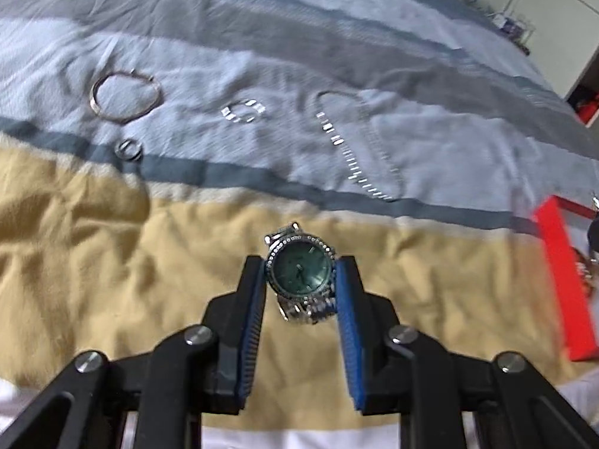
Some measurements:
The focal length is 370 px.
To protect a centred gripper from the red jewelry box at (559,263), on which side should a bumper pad go, left or right?
Answer: right
Laying a cloth over one half of the frame, left or right, which half leaves the part of the red jewelry box at (559,263) covered?
Answer: right
